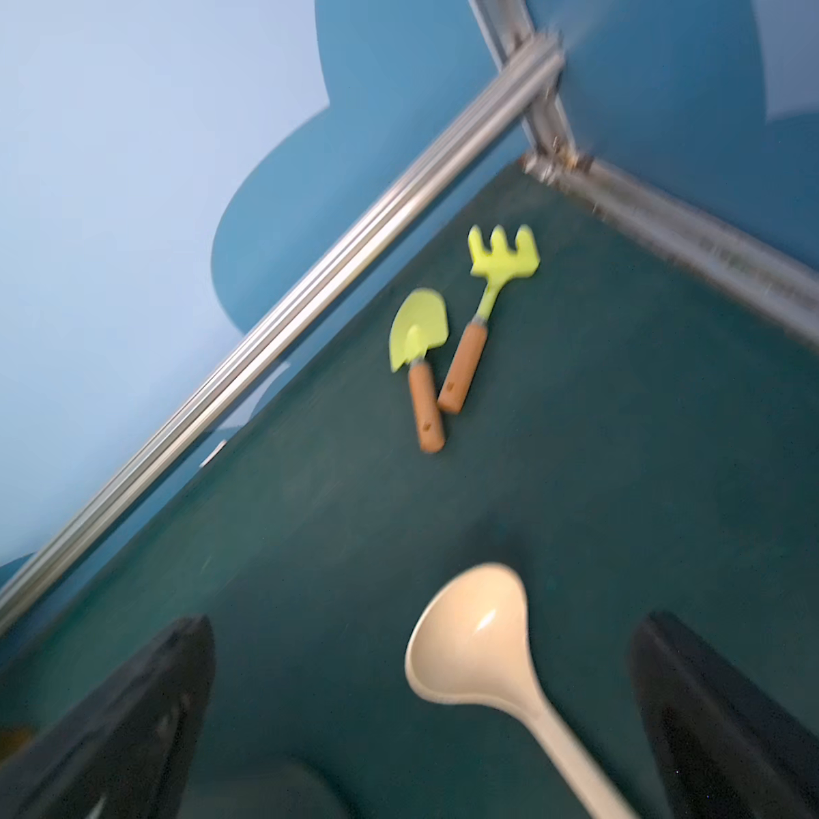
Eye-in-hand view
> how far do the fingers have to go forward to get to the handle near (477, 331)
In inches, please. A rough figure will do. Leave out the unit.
14
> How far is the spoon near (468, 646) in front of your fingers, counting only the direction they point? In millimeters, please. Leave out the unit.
151
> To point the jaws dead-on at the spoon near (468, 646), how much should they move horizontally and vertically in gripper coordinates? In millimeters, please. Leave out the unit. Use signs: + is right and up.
(35, -204)
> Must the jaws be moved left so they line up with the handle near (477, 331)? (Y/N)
N
